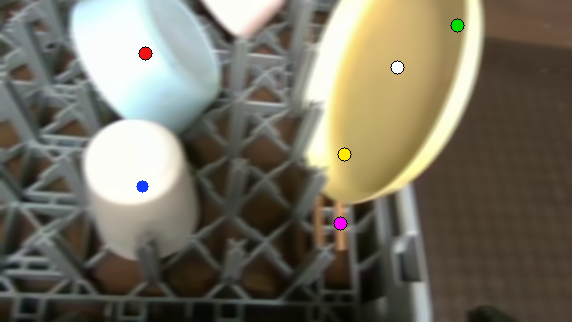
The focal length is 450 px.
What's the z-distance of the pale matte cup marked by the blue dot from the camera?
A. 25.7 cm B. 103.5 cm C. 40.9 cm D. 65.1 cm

A. 25.7 cm

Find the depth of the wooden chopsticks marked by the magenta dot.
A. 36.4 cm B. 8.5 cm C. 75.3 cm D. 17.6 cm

A. 36.4 cm

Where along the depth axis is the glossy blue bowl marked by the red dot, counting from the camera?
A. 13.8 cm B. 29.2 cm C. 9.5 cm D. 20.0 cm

B. 29.2 cm

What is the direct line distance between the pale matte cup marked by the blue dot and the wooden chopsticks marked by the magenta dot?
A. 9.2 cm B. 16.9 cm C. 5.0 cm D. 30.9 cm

B. 16.9 cm

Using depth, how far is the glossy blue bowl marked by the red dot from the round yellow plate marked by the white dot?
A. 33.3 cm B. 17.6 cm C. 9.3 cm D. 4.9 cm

B. 17.6 cm

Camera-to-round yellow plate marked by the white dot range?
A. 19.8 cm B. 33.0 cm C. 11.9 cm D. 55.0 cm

B. 33.0 cm

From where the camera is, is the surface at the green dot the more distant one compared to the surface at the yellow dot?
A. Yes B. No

B. No

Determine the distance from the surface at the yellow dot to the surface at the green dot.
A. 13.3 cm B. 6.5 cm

A. 13.3 cm

